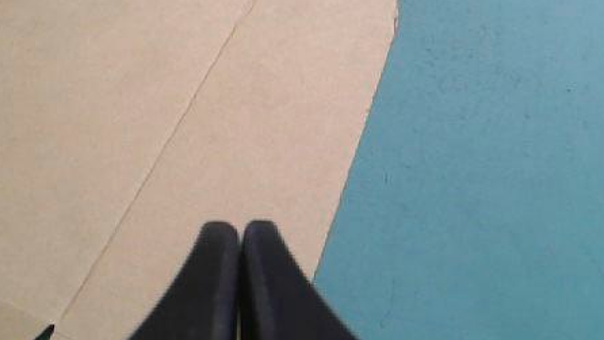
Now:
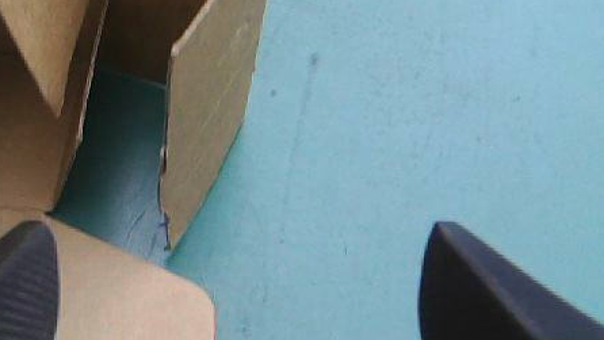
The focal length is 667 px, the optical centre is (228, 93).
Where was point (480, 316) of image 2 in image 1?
on the gripper
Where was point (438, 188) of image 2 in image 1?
[483, 151]
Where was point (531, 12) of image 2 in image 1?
[586, 25]
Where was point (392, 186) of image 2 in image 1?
[438, 141]
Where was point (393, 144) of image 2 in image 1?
[442, 107]
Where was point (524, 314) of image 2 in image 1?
on the gripper
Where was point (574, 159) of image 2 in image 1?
out of view
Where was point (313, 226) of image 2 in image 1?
[357, 160]
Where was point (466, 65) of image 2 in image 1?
[519, 56]
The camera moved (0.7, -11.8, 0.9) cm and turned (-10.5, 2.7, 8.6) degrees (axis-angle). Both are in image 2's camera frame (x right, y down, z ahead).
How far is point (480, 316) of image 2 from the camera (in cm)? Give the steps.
In image 1: it moves with the camera, so can't triangulate
Estimated depth ≈ 9.6 cm
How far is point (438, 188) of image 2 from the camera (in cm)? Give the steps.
In image 1: (483, 151)
Lens distortion: small
Without the rotation = (483, 151) rotated by (10.5, -2.7, -8.6) degrees = (446, -7)
Disparity in y = -7 − 188 = -195 px
Pixels from centre = -7 − 93 = -100 px
Depth = (focal length × move down − pixels from centre × move ahead) ÷ disparity = (667 × (-11.8) − (-100) × 0.9) ÷ (-195) = (-7870.6 − (-90)) ÷ (-195) = -7780.6 ÷ (-195) = 39.9 cm
